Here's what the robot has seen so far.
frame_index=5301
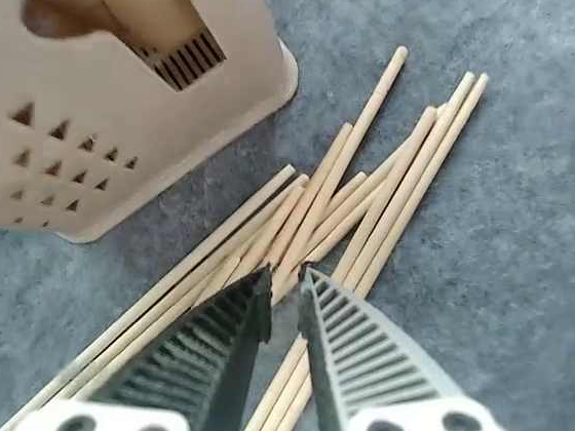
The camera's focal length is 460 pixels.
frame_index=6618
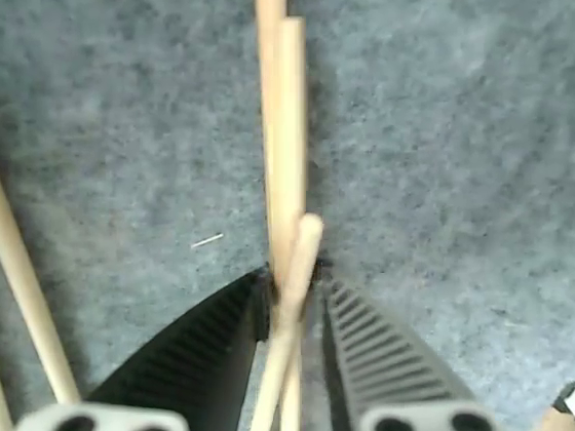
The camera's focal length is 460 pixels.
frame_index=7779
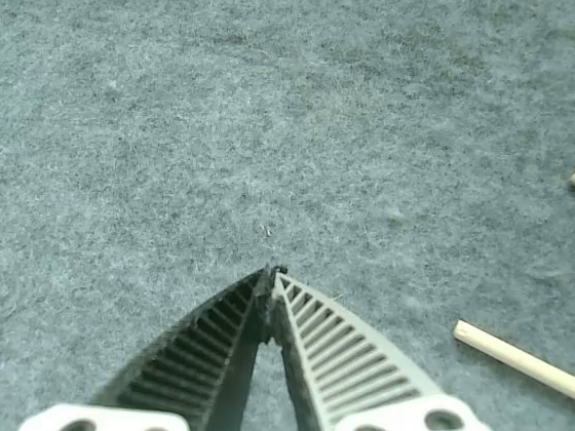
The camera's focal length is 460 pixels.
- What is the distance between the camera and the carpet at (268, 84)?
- I'd estimate 19.1 centimeters.
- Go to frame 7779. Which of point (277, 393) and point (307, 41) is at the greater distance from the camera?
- It's point (307, 41).
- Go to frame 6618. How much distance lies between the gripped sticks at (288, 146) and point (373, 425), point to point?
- That's roughly 5.5 centimeters.
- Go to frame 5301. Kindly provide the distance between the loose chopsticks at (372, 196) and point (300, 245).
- About 3.8 centimeters.
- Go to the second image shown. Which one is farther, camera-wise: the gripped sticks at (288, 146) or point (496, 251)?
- point (496, 251)
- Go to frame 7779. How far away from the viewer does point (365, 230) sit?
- Estimated at 16.3 centimeters.
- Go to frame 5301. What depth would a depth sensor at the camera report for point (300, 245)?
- It's about 19.9 centimeters away.
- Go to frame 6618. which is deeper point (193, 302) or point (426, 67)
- point (193, 302)
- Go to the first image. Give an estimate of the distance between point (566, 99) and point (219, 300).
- I'd say 17.2 centimeters.
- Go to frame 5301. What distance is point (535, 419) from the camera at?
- 18.0 centimeters, roughly.
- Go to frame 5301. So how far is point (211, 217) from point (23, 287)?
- roughly 10.1 centimeters
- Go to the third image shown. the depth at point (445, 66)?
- Roughly 18.0 centimeters from the viewpoint.
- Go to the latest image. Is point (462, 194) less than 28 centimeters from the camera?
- yes
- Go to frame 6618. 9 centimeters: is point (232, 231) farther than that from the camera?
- yes
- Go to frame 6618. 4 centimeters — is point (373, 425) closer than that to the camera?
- no
